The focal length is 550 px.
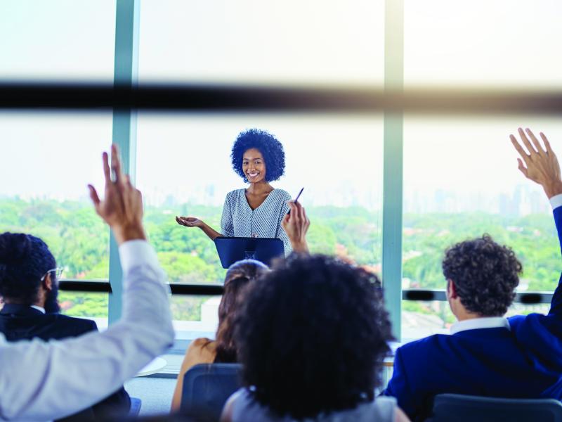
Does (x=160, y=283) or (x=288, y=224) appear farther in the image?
(x=288, y=224)

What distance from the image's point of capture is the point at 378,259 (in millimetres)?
4215

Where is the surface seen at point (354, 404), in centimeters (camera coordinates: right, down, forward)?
(13, 35, 98)

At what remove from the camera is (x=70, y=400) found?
0.84 meters

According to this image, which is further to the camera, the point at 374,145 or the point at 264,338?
the point at 374,145

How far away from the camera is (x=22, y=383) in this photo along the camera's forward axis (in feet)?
2.70

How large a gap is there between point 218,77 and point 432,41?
1.67 meters

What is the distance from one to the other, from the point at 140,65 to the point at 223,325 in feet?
10.5

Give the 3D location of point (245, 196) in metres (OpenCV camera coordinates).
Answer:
(-0.24, -0.10, 3.78)

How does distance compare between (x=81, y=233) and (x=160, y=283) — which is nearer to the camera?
(x=160, y=283)

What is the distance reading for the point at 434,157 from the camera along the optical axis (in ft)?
13.8

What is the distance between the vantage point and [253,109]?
4.30 m

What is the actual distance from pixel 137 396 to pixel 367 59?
3021mm

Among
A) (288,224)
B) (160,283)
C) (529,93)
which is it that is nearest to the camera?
(160,283)

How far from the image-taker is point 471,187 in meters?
4.19

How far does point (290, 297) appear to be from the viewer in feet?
3.14

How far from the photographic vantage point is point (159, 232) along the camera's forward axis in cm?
441

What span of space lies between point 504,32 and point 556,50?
402mm

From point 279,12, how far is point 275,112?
0.77m

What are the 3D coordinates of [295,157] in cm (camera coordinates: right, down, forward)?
(11, -41, 426)

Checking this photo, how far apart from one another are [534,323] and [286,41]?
3155 mm

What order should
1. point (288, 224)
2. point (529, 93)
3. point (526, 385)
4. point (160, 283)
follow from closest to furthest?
point (160, 283), point (526, 385), point (288, 224), point (529, 93)

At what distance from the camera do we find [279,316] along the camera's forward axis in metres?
0.95
